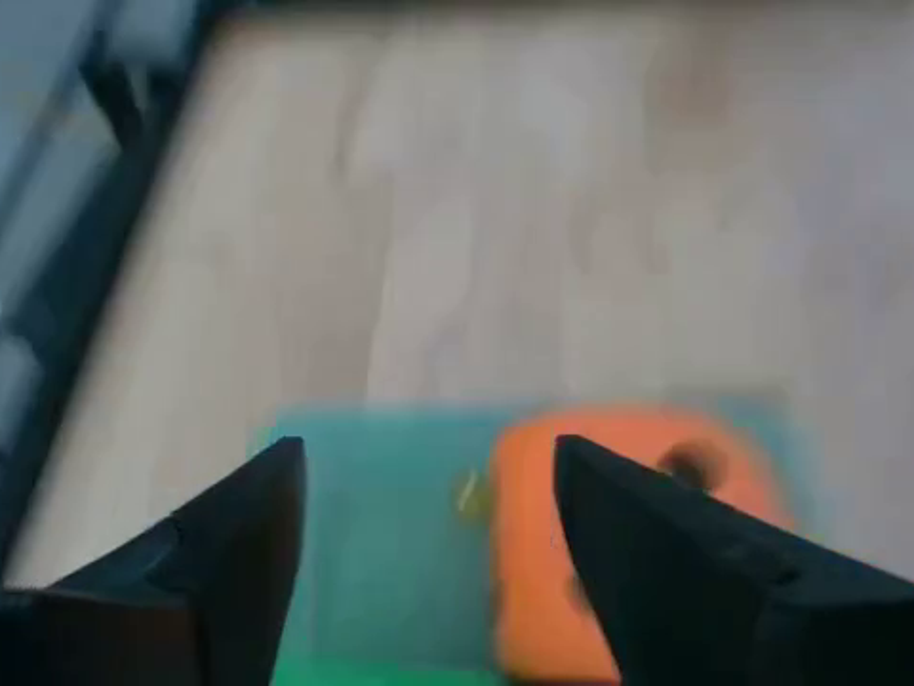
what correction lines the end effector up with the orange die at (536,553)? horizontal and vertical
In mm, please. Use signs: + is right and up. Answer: 34, -54
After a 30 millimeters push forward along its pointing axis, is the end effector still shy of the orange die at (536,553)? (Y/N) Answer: Y.
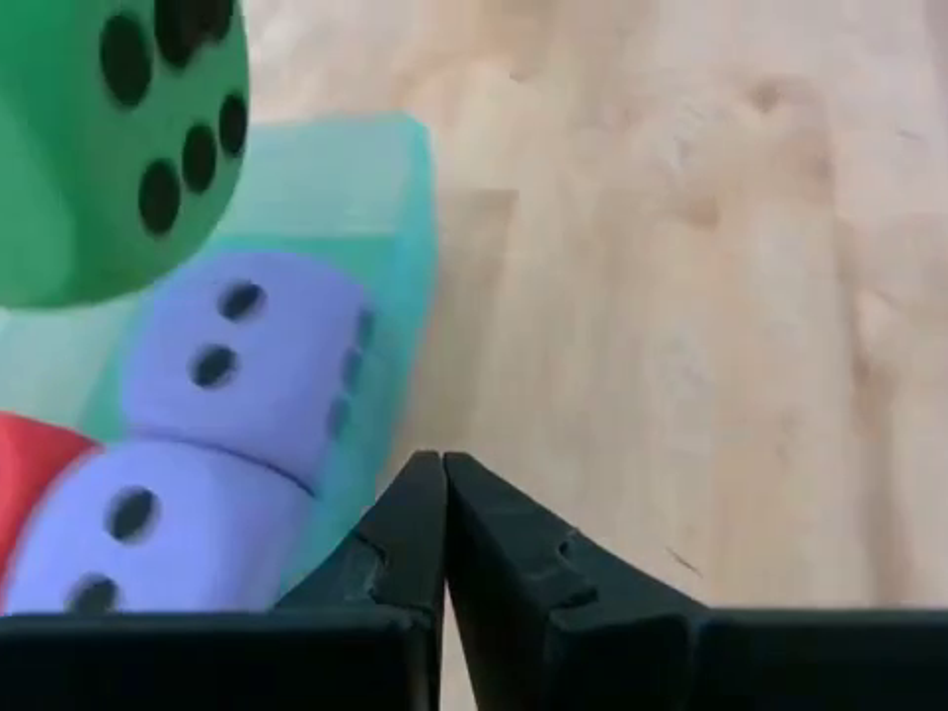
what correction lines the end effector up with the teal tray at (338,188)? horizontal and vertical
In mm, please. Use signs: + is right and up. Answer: -32, 28
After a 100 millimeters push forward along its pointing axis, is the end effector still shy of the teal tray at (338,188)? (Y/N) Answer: Y.
